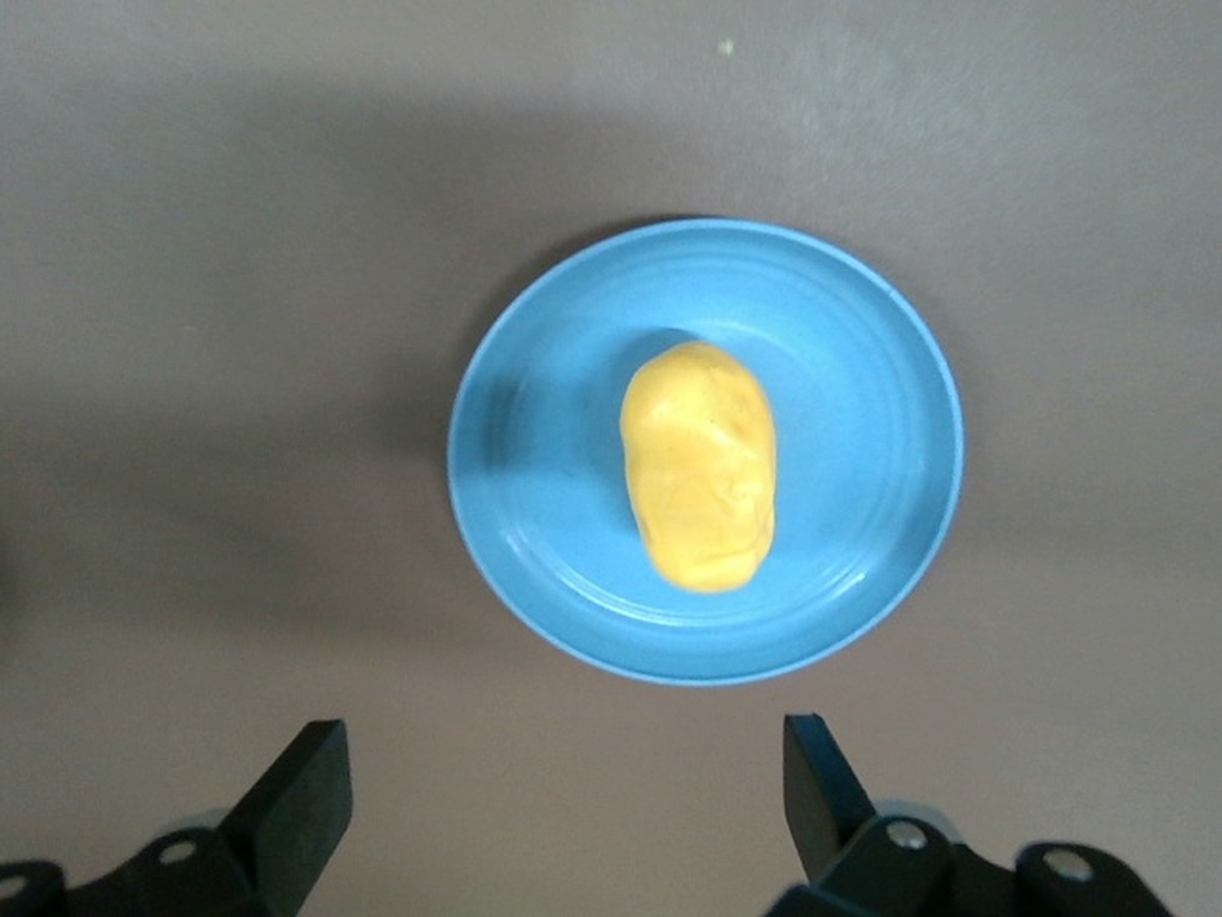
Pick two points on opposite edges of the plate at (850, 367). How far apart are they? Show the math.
True span ≈ 19.5 cm
Opposite edges: (449, 450), (963, 450)
Apparent span = 963 - 449 = 514 px
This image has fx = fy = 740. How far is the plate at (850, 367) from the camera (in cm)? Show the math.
Depth = focal length * true span / apparent span = 740 * 19.5 / 514 = 28.1 cm
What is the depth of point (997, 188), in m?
0.26
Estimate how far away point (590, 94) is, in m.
0.26
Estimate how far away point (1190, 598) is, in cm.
32.4
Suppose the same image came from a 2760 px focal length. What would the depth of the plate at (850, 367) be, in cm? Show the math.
Depth = focal length * true span / apparent span = 2760 * 19.5 / 514 = 104.7 cm
